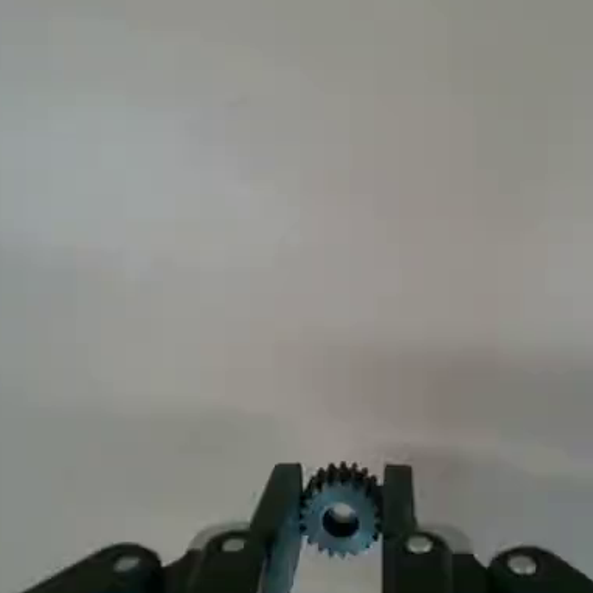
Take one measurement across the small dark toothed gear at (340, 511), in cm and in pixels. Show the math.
Actual span: about 2.2 cm
Edge pixels: (340, 464), (340, 556)
Span in the image = 556 - 464 = 92 px
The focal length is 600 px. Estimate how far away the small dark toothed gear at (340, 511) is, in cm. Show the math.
Distance = focal length * actual span / span in the image = 600 * 2.2 / 92 = 14.3 cm
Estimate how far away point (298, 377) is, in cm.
24.0
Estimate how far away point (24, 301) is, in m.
0.238
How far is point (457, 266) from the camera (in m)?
0.239
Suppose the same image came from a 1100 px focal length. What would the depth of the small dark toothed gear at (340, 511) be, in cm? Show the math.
Distance = focal length * actual span / span in the image = 1100 * 2.2 / 92 = 26.3 cm
